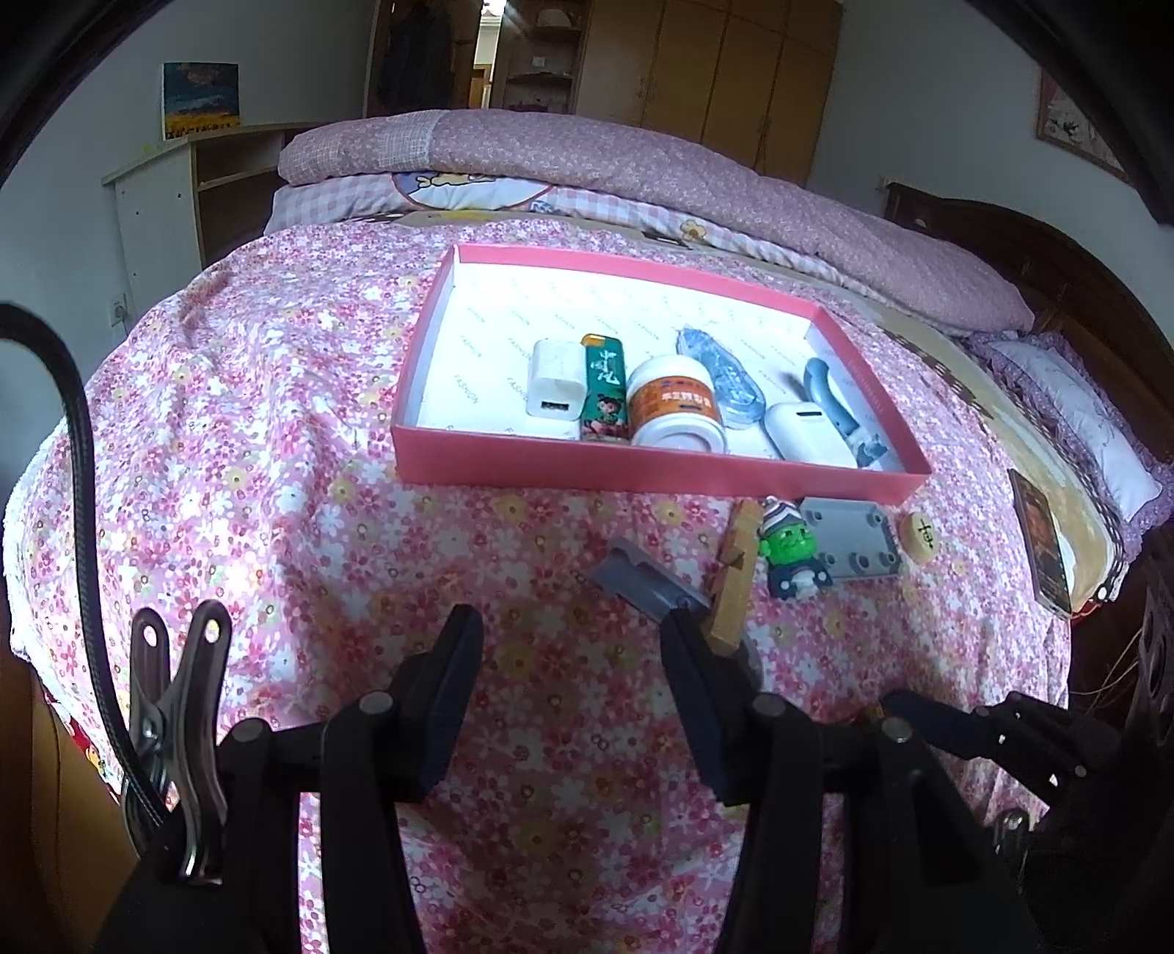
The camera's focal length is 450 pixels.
The white charger at x=556, y=392 is approximately 2.5 centimetres in width.
The straight-line distance between the pink flowered bedspread at x=572, y=829 and the white charger at x=556, y=392 is 17.0 centimetres.
The z-distance from the camera to the white charger at x=556, y=392 is 19.3 centimetres.
The camera is separated from the pink flowered bedspread at x=572, y=829 by 11.2 centimetres.
